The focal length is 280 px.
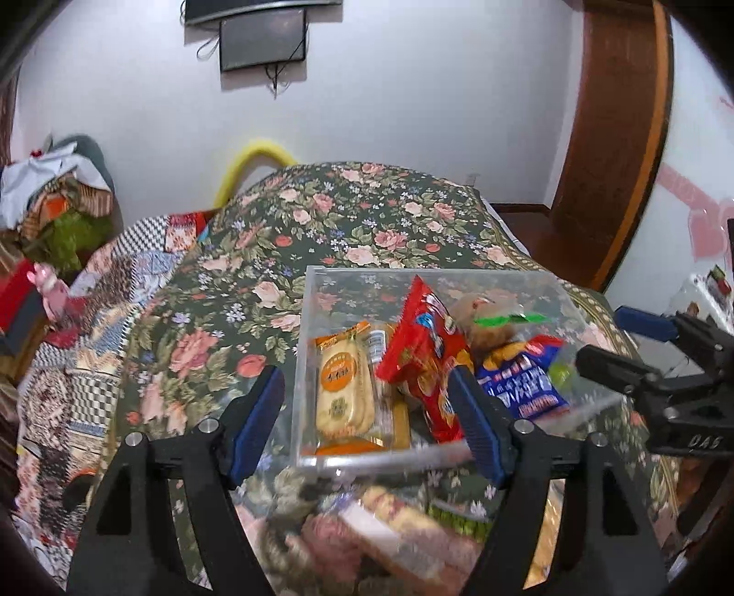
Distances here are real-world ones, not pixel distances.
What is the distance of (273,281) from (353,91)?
4.147 feet

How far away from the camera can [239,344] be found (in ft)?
0.822

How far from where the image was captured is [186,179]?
3.806 ft

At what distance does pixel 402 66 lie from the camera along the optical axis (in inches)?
42.63

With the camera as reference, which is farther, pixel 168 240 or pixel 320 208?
pixel 168 240

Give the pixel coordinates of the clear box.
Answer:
[317,298]

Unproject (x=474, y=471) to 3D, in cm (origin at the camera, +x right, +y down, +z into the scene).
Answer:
(8.5, 14.0, 18.1)

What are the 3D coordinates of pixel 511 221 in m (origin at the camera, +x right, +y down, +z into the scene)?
(1.055, -0.553, 1.837)

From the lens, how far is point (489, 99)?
129.2 cm

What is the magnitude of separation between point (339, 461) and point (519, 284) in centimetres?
23.6

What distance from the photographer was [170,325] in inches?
10.79

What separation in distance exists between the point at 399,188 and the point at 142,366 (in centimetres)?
61.3

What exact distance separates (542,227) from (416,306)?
217.6cm

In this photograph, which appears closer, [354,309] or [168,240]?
[354,309]

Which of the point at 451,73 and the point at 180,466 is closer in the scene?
the point at 180,466

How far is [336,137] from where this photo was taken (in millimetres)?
1291

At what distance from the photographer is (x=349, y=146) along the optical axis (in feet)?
4.404

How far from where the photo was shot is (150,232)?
0.690 m

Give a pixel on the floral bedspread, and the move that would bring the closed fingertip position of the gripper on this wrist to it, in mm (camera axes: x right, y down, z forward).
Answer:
(367, 216), offset (0, -194, 415)
